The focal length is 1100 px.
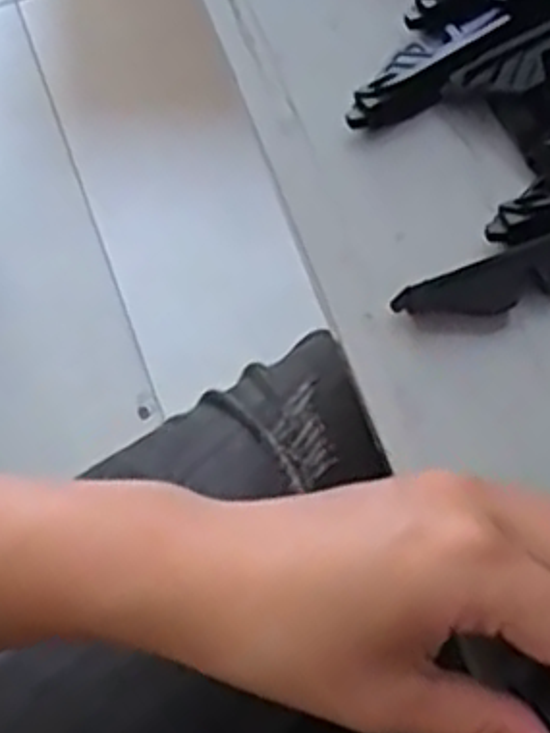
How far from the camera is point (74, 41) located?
105.2 cm

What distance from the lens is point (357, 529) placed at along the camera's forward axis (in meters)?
0.286

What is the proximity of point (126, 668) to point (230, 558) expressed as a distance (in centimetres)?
17.3

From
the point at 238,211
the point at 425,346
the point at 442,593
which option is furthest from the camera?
the point at 238,211

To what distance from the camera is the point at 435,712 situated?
0.286m

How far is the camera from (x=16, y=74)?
3.457 feet

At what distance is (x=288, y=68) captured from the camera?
401mm

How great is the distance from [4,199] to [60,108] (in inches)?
3.94

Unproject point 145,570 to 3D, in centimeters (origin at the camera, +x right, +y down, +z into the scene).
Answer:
(-3.3, 5.3, 29.1)

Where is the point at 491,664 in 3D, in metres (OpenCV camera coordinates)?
(0.061, 0.083, 0.307)

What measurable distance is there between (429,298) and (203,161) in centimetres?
69.4

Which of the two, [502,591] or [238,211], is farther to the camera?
[238,211]

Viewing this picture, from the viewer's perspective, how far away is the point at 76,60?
1040mm

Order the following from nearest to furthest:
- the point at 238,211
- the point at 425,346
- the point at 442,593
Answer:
the point at 442,593
the point at 425,346
the point at 238,211

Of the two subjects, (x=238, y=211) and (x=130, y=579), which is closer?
(x=130, y=579)

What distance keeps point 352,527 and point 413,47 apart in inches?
7.27

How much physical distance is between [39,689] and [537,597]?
0.241 metres

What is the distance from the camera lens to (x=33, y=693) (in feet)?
1.452

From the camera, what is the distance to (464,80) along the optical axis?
372mm

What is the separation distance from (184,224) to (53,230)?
0.393ft

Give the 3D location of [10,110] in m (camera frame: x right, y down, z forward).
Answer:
(-0.247, -0.241, 1.040)

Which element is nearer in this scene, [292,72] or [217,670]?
[217,670]

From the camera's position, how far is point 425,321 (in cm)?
36.2
